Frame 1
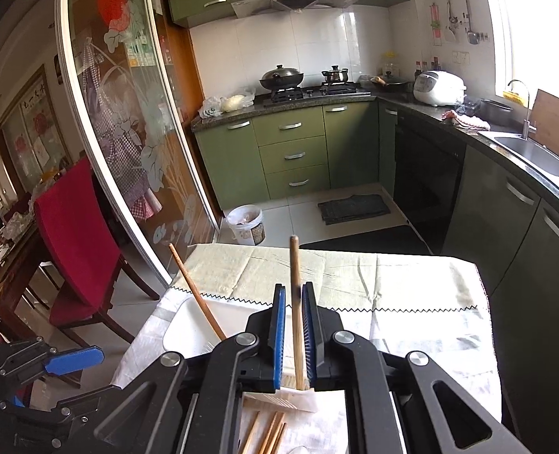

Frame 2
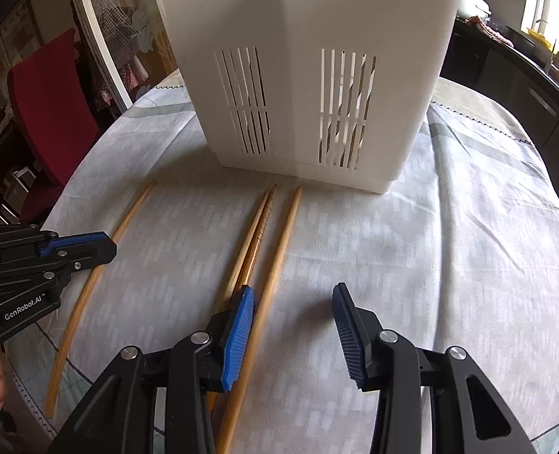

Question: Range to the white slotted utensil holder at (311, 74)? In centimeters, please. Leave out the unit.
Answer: 9.4

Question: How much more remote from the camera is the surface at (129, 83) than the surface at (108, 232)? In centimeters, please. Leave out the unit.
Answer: 63.5

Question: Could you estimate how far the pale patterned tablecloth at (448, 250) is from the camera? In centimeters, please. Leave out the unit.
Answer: 12.8

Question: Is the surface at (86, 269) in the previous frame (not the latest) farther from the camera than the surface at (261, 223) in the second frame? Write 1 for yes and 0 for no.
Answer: 1

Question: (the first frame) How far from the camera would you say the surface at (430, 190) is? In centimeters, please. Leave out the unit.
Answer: 105.6

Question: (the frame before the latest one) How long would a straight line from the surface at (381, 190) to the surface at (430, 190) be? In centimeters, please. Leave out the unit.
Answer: 70.9

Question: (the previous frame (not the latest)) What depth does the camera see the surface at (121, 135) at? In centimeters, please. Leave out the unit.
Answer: 74.0

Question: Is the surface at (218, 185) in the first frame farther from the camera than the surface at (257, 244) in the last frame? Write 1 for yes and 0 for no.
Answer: 1

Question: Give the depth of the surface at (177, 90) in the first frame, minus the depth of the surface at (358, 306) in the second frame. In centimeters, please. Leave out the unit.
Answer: 117.9

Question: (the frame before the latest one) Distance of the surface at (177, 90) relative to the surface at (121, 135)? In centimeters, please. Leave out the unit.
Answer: 77.5

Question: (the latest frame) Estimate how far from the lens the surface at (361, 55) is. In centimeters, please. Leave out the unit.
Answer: 7.7

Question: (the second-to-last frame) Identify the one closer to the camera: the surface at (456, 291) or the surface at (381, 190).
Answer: surface at (456, 291)

